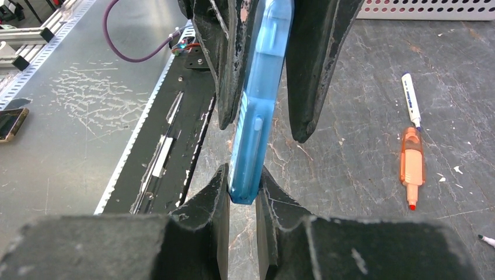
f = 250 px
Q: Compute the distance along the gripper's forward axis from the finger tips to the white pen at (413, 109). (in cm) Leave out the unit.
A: 18.3
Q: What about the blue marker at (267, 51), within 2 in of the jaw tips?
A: no
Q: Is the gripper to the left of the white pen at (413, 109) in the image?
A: yes
